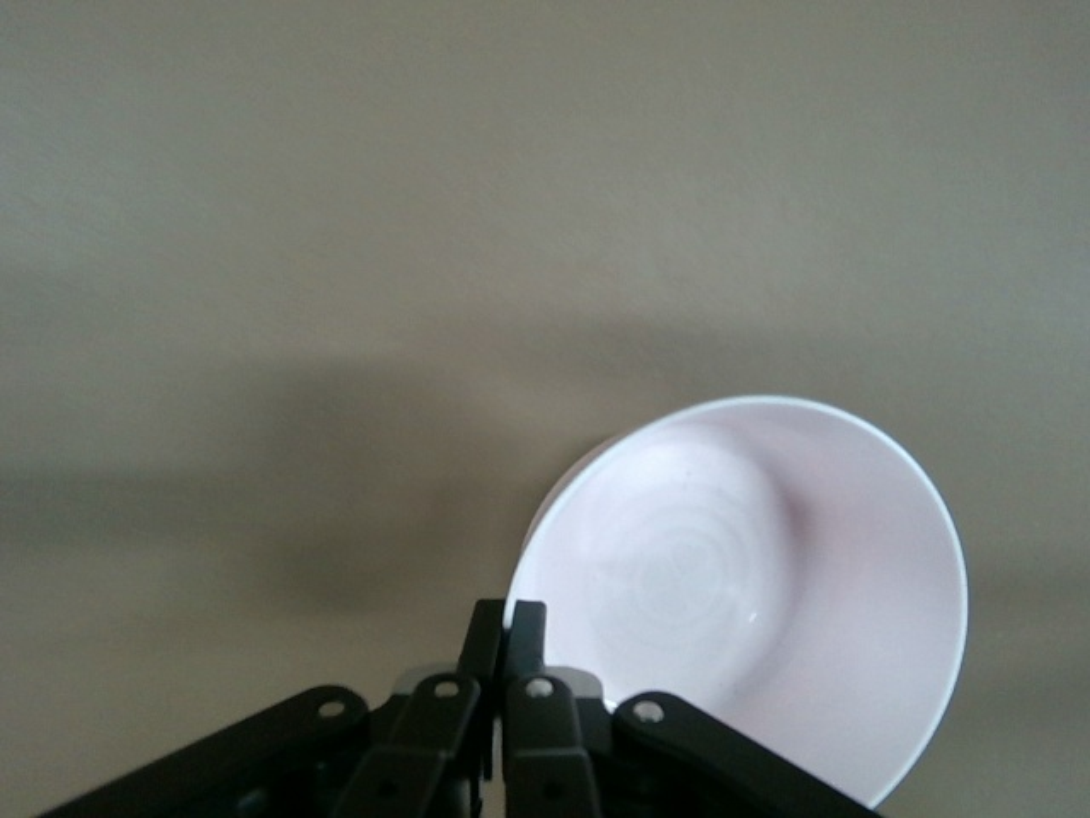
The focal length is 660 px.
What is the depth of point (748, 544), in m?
0.205
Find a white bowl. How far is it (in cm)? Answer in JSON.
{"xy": [746, 558], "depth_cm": 20.5}
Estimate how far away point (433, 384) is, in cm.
30.8
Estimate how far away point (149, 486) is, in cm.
28.3
